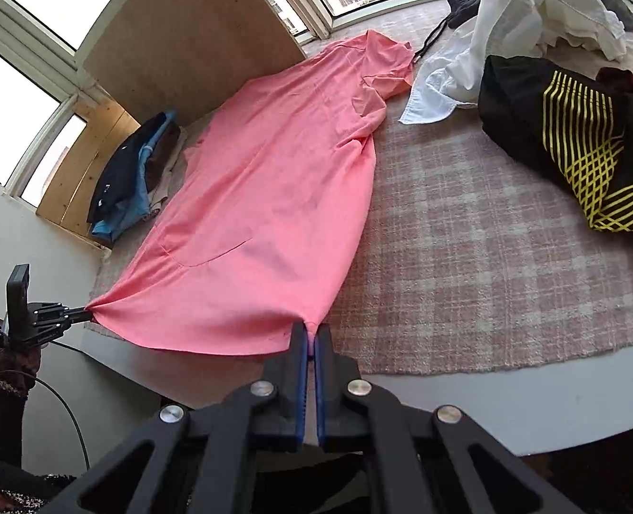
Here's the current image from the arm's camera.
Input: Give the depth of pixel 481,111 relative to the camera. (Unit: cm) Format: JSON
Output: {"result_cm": 22.8}
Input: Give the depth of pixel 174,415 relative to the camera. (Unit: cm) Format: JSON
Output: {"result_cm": 6.4}
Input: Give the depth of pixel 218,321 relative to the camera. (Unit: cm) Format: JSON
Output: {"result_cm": 21.4}
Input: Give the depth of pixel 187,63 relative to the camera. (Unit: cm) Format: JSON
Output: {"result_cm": 55.3}
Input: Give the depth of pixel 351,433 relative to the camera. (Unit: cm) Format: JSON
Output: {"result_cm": 6.7}
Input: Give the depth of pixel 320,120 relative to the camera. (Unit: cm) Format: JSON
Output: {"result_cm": 38.4}
